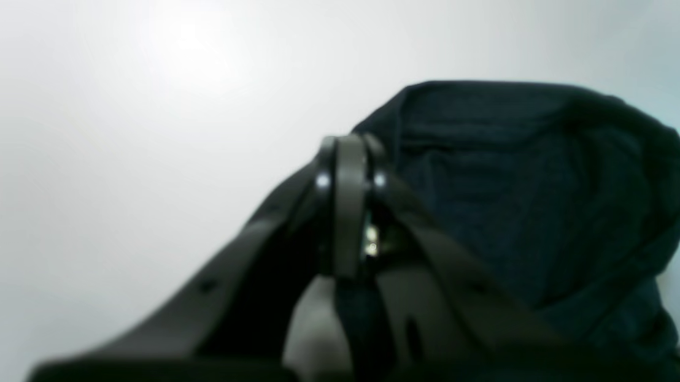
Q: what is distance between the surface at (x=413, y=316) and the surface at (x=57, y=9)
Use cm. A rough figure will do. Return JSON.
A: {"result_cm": 17}
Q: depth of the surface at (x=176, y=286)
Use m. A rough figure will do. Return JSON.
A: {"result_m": 0.14}
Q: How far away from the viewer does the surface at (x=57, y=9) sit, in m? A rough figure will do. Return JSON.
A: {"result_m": 0.13}
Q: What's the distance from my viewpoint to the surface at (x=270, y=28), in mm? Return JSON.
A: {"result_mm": 146}
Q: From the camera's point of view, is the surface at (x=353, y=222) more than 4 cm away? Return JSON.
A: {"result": true}
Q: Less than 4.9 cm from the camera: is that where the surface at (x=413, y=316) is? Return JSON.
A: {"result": false}
